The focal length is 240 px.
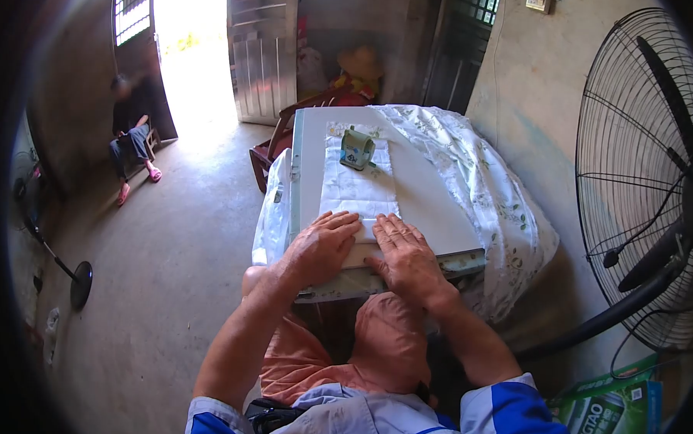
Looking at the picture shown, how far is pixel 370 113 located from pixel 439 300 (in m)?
0.622

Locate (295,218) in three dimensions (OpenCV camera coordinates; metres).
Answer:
(-0.097, 0.002, 0.444)

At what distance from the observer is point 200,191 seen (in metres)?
1.303

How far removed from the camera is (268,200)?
1.985 feet

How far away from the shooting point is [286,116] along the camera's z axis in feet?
2.667

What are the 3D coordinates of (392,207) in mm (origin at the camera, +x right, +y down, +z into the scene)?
(89, -19, 462)

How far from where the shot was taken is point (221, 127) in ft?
5.891

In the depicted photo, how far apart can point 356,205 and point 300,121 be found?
39.2cm

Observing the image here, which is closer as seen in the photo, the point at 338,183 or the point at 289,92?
the point at 338,183

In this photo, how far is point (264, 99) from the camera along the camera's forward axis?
160.9 centimetres

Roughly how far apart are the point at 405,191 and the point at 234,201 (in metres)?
1.116

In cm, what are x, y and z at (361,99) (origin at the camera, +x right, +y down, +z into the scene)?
(10.3, -96.9, 178.2)

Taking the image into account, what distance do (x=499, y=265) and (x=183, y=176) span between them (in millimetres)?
1776

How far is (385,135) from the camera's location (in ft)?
2.055

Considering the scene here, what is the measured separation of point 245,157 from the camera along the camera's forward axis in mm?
1548

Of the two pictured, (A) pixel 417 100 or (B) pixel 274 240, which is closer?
(B) pixel 274 240

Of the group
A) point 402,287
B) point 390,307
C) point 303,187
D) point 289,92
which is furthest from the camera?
point 289,92

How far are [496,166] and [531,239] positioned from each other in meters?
0.200

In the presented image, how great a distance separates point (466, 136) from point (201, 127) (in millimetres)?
2150

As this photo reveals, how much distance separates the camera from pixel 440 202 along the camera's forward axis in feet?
1.579

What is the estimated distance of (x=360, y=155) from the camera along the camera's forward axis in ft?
1.643

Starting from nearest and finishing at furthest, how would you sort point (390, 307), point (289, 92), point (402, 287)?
point (402, 287) < point (390, 307) < point (289, 92)
